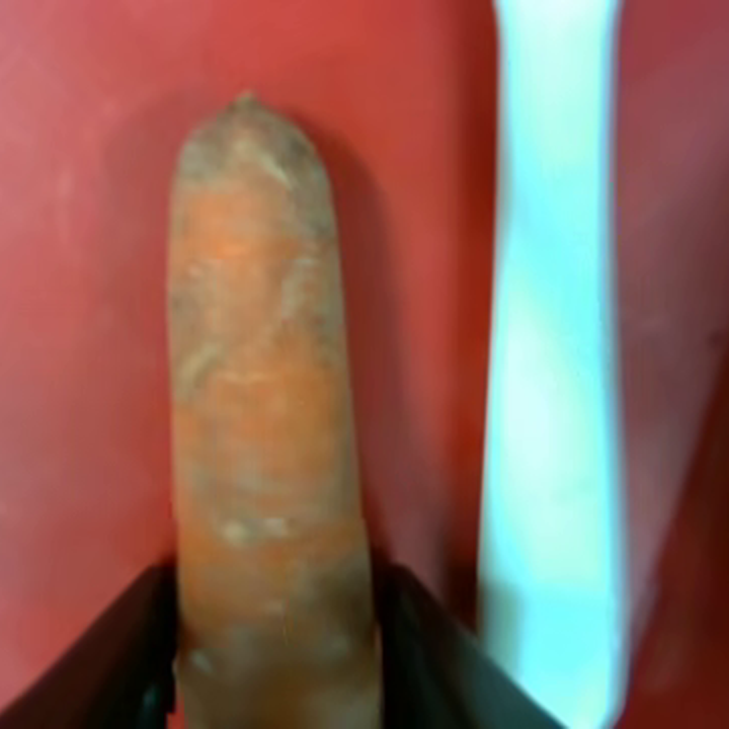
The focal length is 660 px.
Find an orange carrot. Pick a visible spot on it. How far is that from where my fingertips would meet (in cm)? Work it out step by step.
Where the fingertips would meet: at (277, 599), depth ~ 9.5 cm
Orange carrot: at (278, 655), depth ~ 7.7 cm
Ahead = object depth - fingertip depth = 7.7 - 9.5 = -1.8 cm
Right of the fingertips ~ 0.0 cm
Down from the fingertips ~ 0.0 cm
Distance = sqrt(ahead**2 + right**2 + down**2) = sqrt((-1.8)**2 + 0.0**2 + 0.0**2) = 1.8 cm
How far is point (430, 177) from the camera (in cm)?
7.8
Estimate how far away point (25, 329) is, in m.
0.084
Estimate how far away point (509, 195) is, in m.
0.076
